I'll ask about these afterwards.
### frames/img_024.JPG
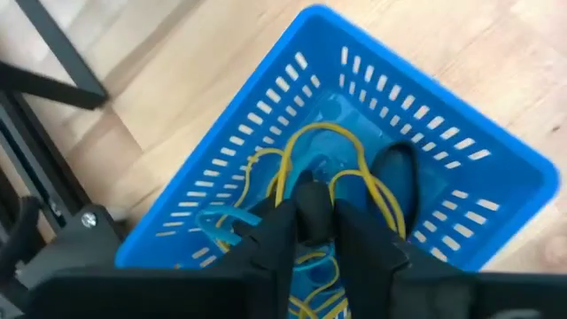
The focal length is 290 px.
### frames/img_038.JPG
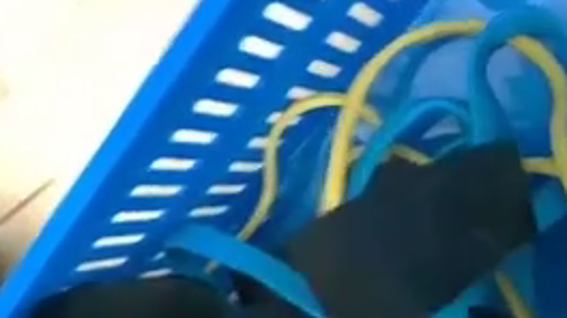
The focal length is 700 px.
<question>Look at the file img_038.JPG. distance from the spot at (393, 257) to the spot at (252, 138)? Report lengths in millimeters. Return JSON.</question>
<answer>{"estimate_mm": 45}</answer>
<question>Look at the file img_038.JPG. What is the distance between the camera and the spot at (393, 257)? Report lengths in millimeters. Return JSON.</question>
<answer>{"estimate_mm": 117}</answer>
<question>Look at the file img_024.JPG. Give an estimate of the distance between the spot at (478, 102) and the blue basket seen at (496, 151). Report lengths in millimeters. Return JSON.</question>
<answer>{"estimate_mm": 62}</answer>
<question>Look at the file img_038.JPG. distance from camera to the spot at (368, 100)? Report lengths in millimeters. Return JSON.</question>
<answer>{"estimate_mm": 157}</answer>
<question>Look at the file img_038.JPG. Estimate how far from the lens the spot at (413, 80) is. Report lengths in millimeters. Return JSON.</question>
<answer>{"estimate_mm": 154}</answer>
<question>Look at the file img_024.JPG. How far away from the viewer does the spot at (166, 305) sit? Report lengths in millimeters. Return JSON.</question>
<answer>{"estimate_mm": 36}</answer>
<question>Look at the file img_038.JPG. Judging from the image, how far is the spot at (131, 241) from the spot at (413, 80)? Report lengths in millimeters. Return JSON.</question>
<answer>{"estimate_mm": 70}</answer>
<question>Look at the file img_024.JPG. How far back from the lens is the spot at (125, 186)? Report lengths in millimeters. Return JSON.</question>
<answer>{"estimate_mm": 206}</answer>
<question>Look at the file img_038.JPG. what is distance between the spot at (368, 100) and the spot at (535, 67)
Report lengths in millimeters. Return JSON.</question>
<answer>{"estimate_mm": 36}</answer>
